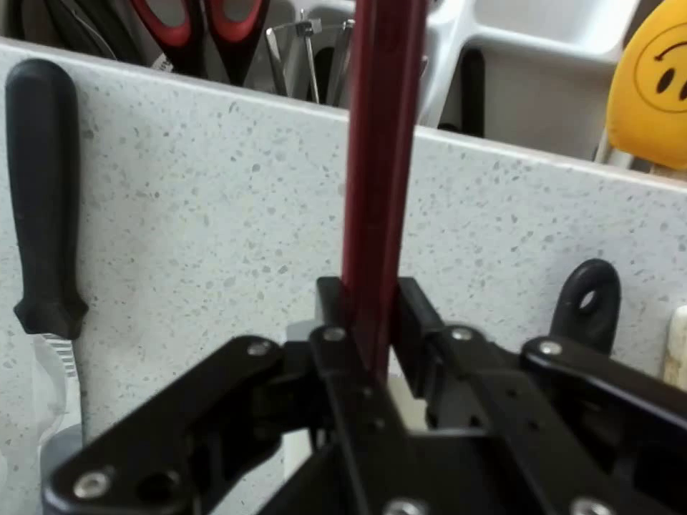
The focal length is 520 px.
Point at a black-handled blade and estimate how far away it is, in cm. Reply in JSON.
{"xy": [44, 127], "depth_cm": 22.1}
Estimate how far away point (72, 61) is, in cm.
22.9
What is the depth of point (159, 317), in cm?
27.3
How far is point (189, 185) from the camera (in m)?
0.246
